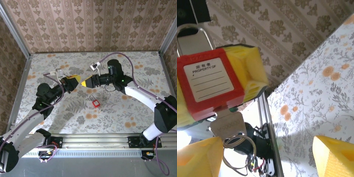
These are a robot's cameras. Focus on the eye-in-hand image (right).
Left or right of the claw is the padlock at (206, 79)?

Left

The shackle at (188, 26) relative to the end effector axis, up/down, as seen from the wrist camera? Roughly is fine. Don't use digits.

Up: sixty-eight millimetres

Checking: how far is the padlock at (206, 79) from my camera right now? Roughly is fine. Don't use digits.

Ninety-seven millimetres

